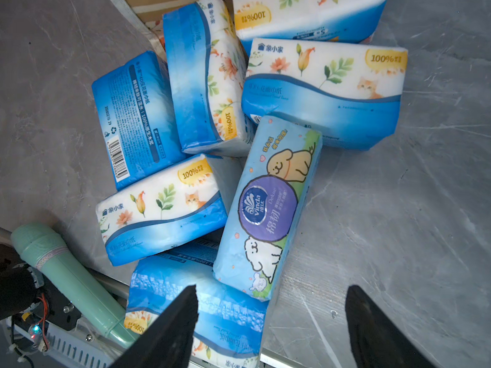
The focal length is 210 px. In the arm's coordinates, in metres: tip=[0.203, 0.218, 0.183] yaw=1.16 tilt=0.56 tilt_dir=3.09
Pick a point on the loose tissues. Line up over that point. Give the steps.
Loose tissues: at (264, 208)
Going straight down, the gripper lands at: (303, 230)
Error right in the image ~ -0.023 m
Error up in the image ~ 0.033 m
Image right, in the arm's axes = (cos(yaw), sin(yaw)) = (cos(1.16), sin(1.16)) = (0.399, 0.917)
Image up, in the arm's axes = (-sin(yaw), cos(yaw)) = (-0.917, 0.399)
Move = error right * image right + error up * image up = -0.023 * (0.399, 0.917) + 0.033 * (-0.917, 0.399) = (-0.039, -0.008) m
Goal = tip + move = (0.203, 0.218) + (-0.039, -0.008) = (0.164, 0.210) m
Distance to move = sqrt((-0.039)**2 + (-0.008)**2) = 0.040 m
Already lined up (within 0.02 m)? 0.040 >= 0.02, so no
